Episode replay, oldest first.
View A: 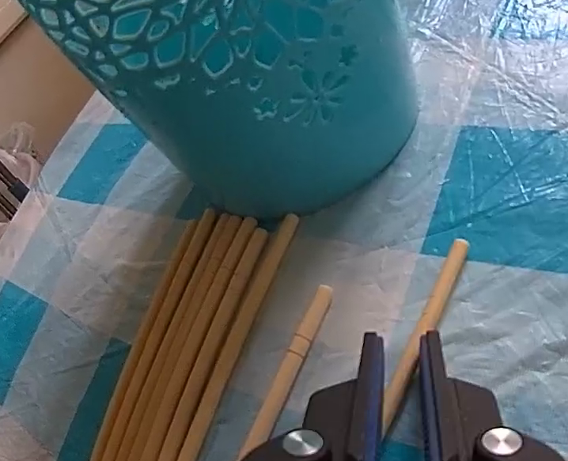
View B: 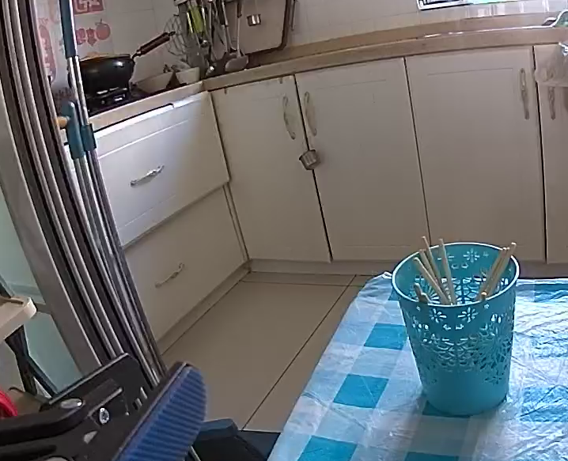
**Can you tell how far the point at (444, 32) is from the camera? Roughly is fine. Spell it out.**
one hundred sixty-three centimetres

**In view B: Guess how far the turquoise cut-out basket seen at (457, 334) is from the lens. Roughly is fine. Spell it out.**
forty-three centimetres

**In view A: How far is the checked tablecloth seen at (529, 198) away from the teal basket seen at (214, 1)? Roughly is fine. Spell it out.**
eleven centimetres

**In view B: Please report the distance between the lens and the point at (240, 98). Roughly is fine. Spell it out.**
one hundred sixty-two centimetres

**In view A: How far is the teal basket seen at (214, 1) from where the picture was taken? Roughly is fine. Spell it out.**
eleven centimetres

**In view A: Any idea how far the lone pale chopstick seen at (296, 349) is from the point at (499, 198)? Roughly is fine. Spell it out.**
eight centimetres

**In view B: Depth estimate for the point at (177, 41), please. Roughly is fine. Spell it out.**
two hundred ten centimetres

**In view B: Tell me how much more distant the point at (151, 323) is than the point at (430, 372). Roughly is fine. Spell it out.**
one hundred one centimetres

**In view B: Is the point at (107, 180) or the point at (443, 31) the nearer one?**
the point at (107, 180)

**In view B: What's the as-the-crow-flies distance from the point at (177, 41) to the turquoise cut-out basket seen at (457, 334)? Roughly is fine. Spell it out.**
two hundred four centimetres

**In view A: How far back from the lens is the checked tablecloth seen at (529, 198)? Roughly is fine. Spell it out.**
fourteen centimetres

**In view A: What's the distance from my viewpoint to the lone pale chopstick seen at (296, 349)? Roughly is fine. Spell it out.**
fourteen centimetres

